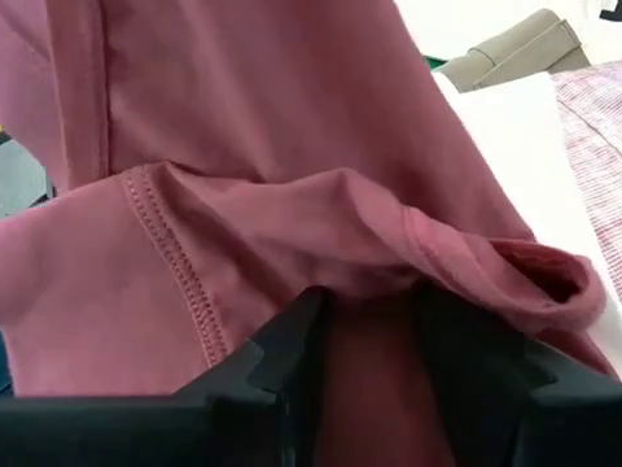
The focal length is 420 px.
<question>Compute the depth of the spot at (253, 301) in camera coordinates. (Unit: cm)</question>
<answer>It's 10.7 centimeters away.</answer>
<question>In terms of distance to the camera, which is greater: the spot at (241, 430) or the spot at (284, 258)?</question>
<answer>The spot at (284, 258) is the farther one.</answer>
<question>How far is the spot at (318, 427) from where the picture was taken, in cm?</question>
<answer>9.1 centimeters, roughly.</answer>
